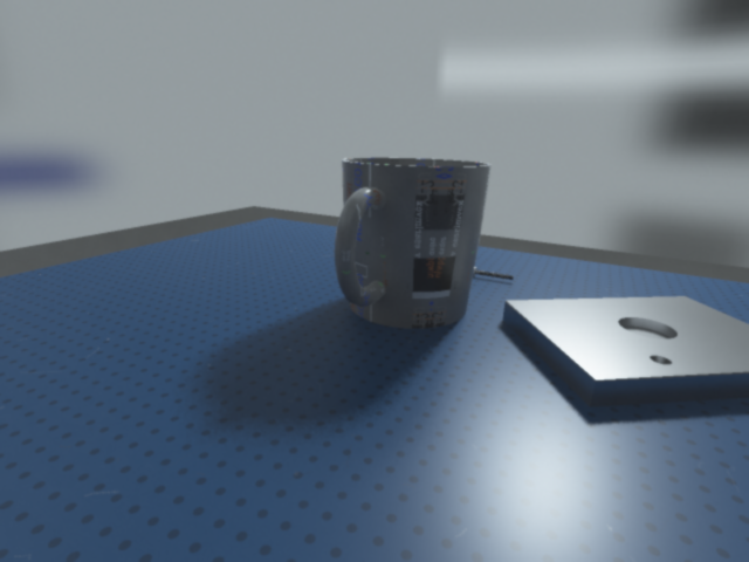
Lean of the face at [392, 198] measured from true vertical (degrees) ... 2°
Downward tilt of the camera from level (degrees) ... 19°
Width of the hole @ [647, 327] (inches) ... 1.1 inches
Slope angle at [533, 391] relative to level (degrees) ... 0°
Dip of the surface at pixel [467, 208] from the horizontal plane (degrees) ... 87°
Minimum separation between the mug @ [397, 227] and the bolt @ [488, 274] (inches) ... 1.6 inches
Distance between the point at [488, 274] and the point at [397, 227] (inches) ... 5.3 inches
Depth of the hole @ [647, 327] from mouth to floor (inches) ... 0.2 inches
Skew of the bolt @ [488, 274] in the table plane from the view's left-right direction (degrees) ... 27°
